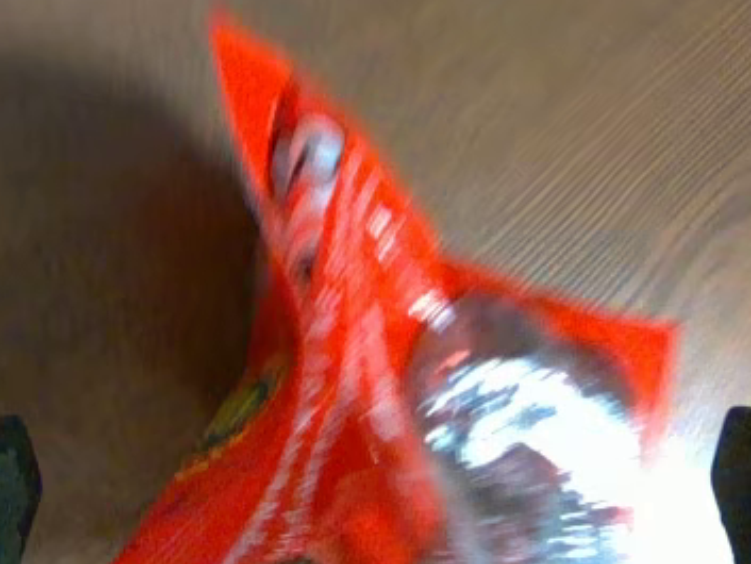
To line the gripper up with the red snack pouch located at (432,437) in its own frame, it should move 0.4 in right and 1.2 in down.
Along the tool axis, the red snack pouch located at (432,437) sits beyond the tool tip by 1.3 in.
